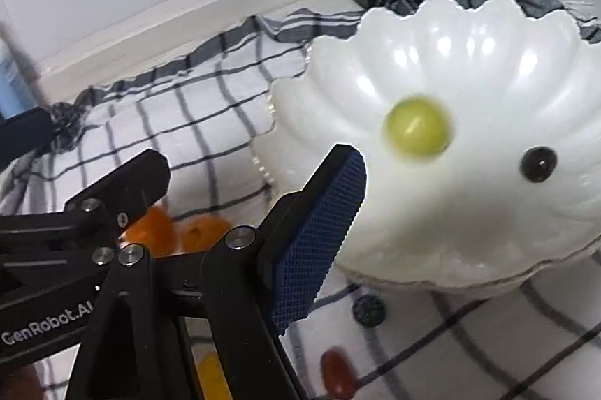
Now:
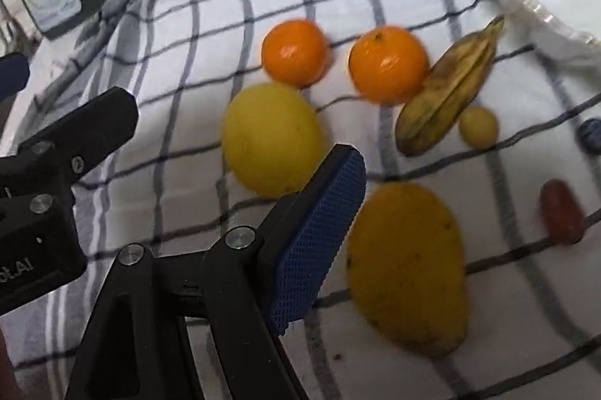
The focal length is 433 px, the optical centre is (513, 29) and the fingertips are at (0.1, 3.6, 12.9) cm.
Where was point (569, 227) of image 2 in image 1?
[338, 388]
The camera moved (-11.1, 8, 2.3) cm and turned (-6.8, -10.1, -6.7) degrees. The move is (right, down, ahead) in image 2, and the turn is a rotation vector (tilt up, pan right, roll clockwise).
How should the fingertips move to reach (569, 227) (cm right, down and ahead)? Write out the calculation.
In image 1: (338, 388)
Lens distortion: too large to triangulate
Estimated depth ≈ 17.4 cm
Right of the camera ≈ 2.5 cm
Down from the camera ≈ 8.7 cm
Offset = (right, down, depth) − fingertips = (2.5, 8.7, 17.4) − (0.1, 3.6, 12.9) = (2.4, 5.1, 4.5) cm
Is that point where the fingertips would close? no
